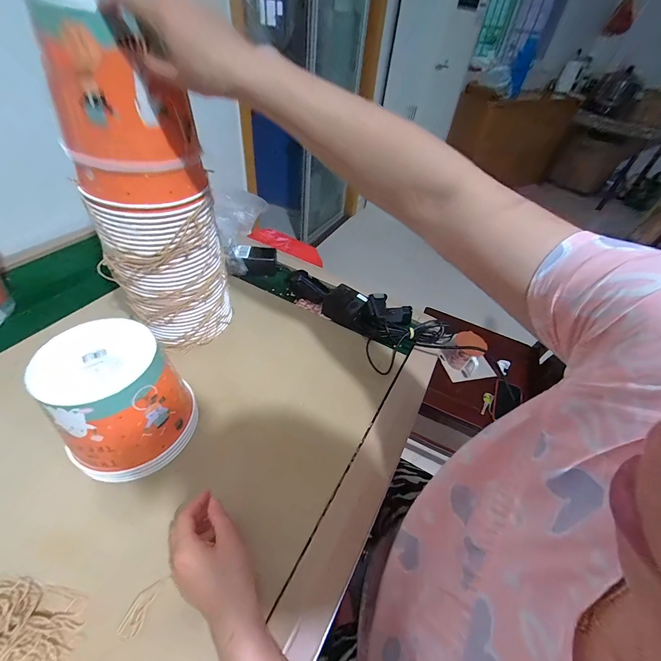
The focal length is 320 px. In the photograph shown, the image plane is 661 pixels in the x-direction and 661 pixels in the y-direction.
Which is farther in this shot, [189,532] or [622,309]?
[189,532]

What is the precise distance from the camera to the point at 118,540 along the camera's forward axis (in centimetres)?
37.8

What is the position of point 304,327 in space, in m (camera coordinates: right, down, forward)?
(-0.055, -0.006, 0.672)

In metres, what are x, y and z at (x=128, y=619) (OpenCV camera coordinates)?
(-0.208, 0.296, 0.330)

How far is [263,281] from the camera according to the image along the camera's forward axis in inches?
30.30

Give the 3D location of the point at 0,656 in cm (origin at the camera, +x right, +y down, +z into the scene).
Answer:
(-29.3, 28.9, 28.5)

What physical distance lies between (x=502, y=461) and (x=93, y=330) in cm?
48.8

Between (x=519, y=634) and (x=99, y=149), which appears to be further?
(x=99, y=149)

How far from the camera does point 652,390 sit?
0.621ft

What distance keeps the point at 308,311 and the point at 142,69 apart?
461 mm

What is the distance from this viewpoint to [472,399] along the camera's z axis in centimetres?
102.5

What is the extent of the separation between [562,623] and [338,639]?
0.43 meters

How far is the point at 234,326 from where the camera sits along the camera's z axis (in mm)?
675

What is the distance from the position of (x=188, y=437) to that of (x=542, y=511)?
1.389ft

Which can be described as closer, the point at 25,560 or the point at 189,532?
the point at 189,532

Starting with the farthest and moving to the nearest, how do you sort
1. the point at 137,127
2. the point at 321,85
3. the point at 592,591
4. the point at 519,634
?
1. the point at 137,127
2. the point at 321,85
3. the point at 519,634
4. the point at 592,591

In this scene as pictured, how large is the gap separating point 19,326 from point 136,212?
1.631 ft

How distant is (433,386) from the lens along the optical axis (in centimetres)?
104.0

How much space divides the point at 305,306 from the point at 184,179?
1.171 ft

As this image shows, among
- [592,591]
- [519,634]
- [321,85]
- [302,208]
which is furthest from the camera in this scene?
[302,208]

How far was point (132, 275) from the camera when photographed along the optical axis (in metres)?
0.48

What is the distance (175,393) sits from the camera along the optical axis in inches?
17.02

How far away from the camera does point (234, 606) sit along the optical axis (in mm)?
288
